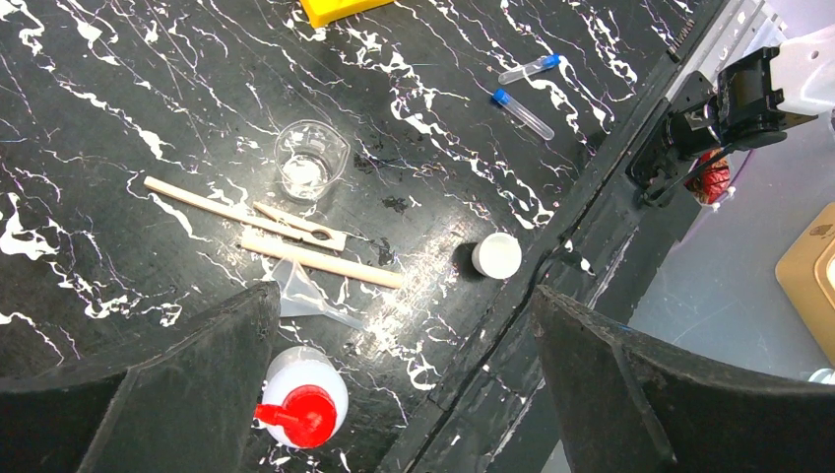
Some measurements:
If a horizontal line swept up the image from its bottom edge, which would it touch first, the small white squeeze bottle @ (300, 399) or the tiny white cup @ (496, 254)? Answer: the small white squeeze bottle
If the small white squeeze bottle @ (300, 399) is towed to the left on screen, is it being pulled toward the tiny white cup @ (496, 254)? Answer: no
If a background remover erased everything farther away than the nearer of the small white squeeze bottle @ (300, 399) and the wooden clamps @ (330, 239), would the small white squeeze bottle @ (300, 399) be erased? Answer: no
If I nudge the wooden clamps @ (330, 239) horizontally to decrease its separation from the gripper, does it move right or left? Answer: right
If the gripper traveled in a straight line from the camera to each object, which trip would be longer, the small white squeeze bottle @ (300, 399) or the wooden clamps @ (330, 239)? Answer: the wooden clamps
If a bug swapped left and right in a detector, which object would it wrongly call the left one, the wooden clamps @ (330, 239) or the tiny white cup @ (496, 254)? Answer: the tiny white cup
